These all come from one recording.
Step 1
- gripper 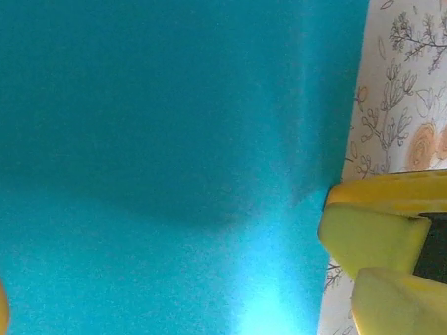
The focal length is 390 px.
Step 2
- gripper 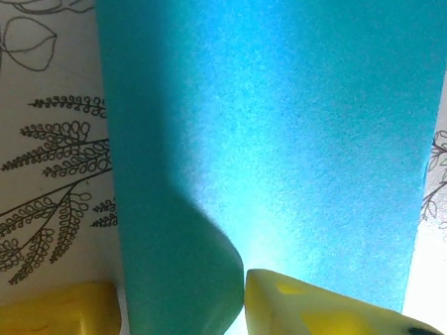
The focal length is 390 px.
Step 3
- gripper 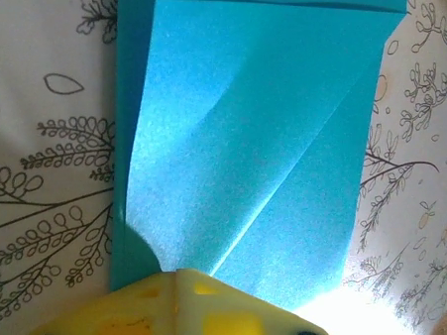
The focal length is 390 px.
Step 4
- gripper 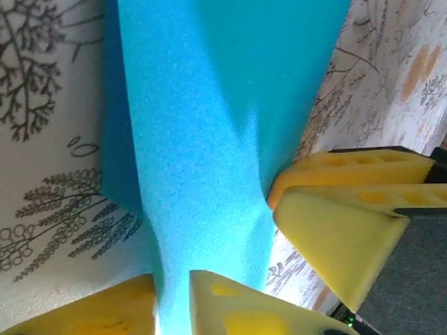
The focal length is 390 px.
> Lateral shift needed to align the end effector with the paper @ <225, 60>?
right by 1.2 cm
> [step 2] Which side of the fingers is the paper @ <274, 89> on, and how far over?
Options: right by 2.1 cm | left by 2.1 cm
right by 2.1 cm
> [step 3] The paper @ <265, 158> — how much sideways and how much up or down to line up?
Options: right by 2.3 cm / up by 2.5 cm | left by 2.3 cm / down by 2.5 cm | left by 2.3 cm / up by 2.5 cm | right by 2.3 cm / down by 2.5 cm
right by 2.3 cm / up by 2.5 cm
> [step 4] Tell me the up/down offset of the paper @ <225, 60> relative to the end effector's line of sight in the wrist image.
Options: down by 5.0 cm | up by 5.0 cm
up by 5.0 cm
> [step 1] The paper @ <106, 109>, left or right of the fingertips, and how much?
left by 1.8 cm
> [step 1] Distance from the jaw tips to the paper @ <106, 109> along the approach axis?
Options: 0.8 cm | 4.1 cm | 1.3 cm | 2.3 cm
2.3 cm
